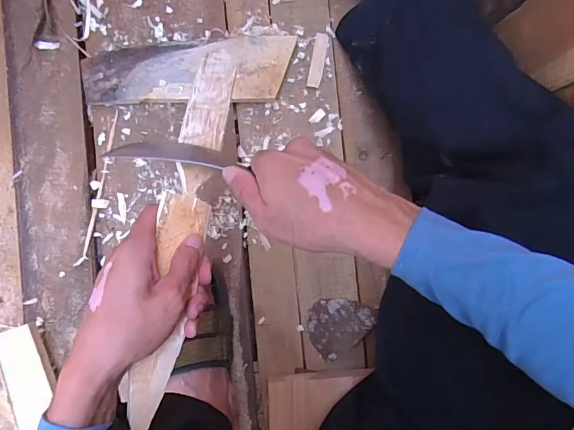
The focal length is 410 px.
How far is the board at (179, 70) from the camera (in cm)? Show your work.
Edge pixels: (82, 71), (288, 66)
Physical size ≈ 28.1 cm
Apparent size = √((288 - 82)² + (71 - 66)²) = 206 px
Distance from the camera = focal length · physical size / apparent size = 410 · 28.1 / 206 = 55.9 cm
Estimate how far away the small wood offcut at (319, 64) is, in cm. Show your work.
Edge pixels: (323, 33), (313, 88)
Physical size ≈ 8.1 cm
Apparent size = √((323 - 313)² + (88 - 33)²) = 56 px
Distance from the camera = focal length · physical size / apparent size = 410 · 8.1 / 56 = 59.3 cm
